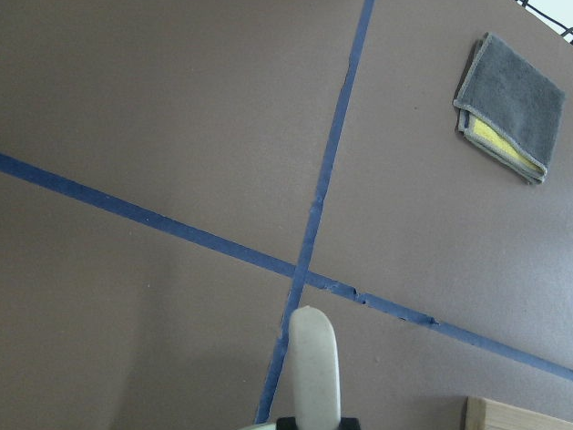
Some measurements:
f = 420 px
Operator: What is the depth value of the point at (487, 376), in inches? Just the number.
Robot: 14.5
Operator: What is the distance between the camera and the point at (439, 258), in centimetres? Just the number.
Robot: 37.2
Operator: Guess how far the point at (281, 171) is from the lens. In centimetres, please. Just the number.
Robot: 32.2
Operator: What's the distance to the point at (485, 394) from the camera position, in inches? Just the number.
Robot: 14.3
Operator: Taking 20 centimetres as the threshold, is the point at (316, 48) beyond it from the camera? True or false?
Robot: True
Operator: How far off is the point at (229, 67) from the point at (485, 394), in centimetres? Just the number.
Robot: 34.4
